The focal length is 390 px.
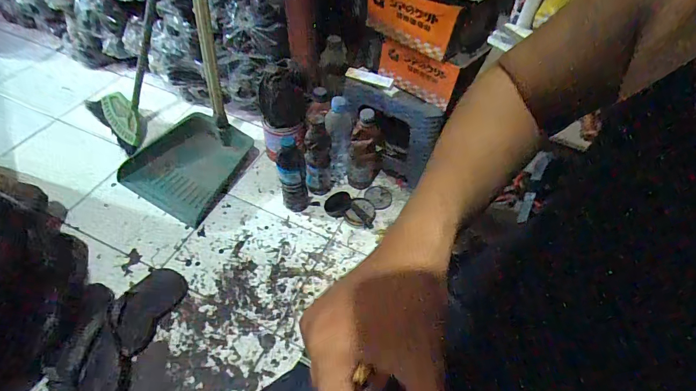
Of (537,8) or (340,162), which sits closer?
(537,8)

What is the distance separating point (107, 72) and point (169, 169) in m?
0.512

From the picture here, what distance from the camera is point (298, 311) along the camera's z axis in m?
0.796

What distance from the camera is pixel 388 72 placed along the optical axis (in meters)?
0.864

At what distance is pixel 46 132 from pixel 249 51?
0.619 m

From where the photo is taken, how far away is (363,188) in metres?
0.999

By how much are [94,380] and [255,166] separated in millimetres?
550

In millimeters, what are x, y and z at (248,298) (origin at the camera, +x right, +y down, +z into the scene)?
(-204, 212, 811)

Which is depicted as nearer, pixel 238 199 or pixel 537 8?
pixel 537 8

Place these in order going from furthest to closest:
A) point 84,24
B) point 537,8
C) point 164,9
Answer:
point 84,24
point 164,9
point 537,8

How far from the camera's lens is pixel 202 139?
101.1 cm

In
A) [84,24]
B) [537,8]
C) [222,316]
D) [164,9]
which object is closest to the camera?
[537,8]

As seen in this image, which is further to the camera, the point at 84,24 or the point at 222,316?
the point at 84,24

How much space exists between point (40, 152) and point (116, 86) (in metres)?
0.341

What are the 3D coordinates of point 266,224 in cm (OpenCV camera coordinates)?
(-19.1, 6.7, 92.2)

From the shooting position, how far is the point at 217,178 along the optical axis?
0.971 m

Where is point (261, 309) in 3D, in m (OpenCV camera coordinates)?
(-0.176, 0.232, 0.803)

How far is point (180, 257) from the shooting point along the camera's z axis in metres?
0.856

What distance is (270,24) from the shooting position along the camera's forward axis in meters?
0.862

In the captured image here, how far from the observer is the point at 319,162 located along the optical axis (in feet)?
3.043

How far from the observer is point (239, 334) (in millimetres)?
768

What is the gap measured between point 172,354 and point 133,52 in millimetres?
873

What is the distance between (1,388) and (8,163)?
598 millimetres
